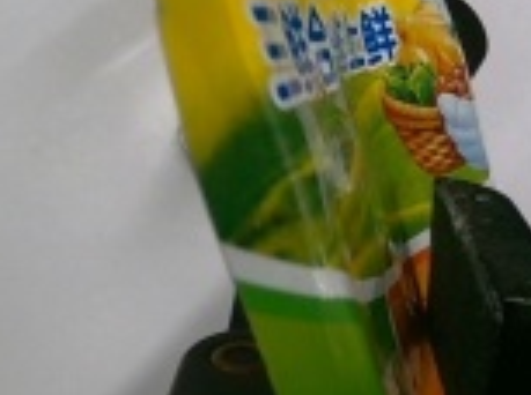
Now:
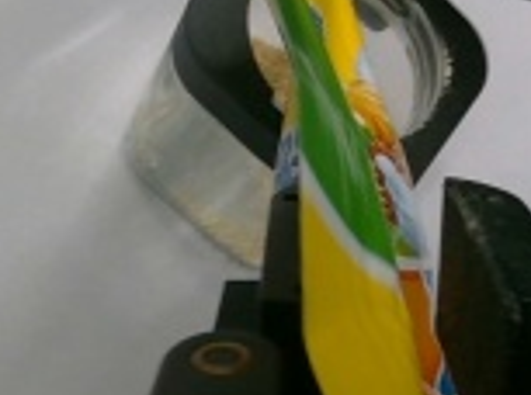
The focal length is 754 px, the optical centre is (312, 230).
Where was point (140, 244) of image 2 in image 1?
[196, 221]
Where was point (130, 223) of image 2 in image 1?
[186, 203]
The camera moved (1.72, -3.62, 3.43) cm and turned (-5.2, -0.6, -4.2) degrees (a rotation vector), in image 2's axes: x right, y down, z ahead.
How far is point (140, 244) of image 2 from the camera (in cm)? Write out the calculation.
Same point in image 1: (196, 221)
Lens distortion: small
With the camera's turn undone = (196, 221) rotated by (5.2, 0.6, 4.2) degrees = (207, 144)
Parallax in y = 144 - 244 = -100 px
Pixels from centre = 144 - 230 = -86 px
Depth = (focal length * move down - pixels from centre * move ahead) / parallax = (754 * (-3.62) - (-86) * 3.43) / (-100) = (-2729.48 - (-294.98)) / (-100) = -2434.5 / (-100) = 24.3 cm
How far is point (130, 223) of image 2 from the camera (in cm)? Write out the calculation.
Same point in image 1: (186, 203)
Lens distortion: small
With the camera's turn undone = (186, 203) rotated by (5.2, 0.6, 4.2) degrees = (198, 125)
Parallax in y = 125 - 223 = -98 px
Pixels from centre = 125 - 230 = -105 px
Depth = (focal length * move down - pixels from centre * move ahead) / parallax = (754 * (-3.62) - (-105) * 3.43) / (-98) = (-2729.48 - (-360.15)) / (-98) = -2369.33 / (-98) = 24.2 cm
